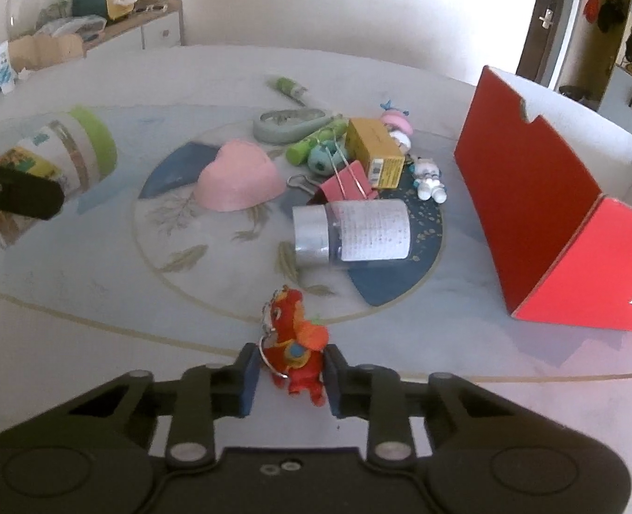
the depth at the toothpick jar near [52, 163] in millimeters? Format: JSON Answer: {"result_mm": 123}
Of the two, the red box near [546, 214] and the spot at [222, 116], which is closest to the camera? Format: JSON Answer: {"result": "red box near [546, 214]"}
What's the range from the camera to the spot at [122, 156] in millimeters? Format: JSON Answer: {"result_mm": 281}
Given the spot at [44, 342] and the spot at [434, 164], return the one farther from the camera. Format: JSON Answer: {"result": "spot at [434, 164]"}
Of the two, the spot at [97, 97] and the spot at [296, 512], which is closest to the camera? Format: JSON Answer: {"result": "spot at [296, 512]"}
